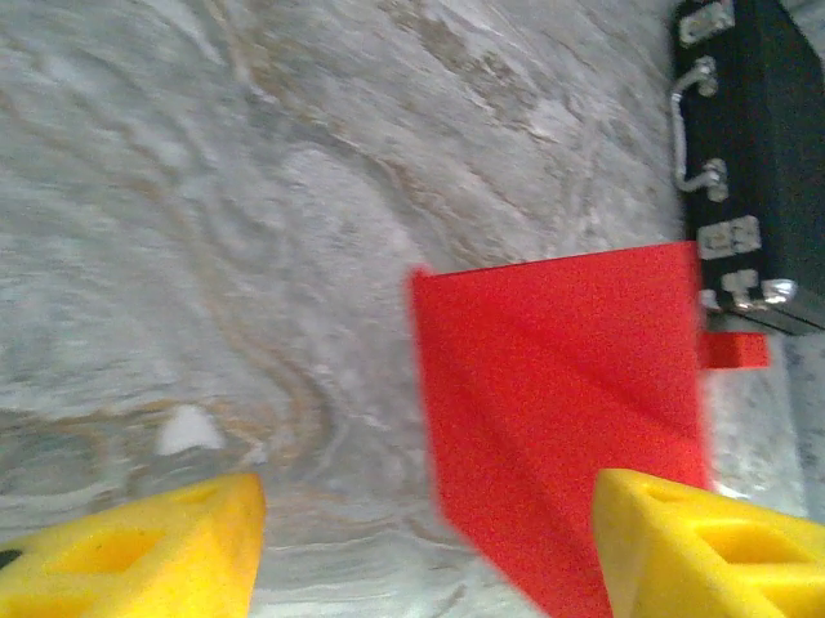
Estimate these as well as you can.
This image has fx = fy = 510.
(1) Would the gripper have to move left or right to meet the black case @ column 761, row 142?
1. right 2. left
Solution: 1
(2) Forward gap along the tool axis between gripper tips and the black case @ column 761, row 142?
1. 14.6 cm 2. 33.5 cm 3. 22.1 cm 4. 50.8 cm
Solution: 2
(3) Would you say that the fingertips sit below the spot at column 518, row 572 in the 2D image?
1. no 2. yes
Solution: 1
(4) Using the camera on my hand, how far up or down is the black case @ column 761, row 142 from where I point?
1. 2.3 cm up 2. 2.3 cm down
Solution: 1
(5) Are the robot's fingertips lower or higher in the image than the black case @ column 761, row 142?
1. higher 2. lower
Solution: 2
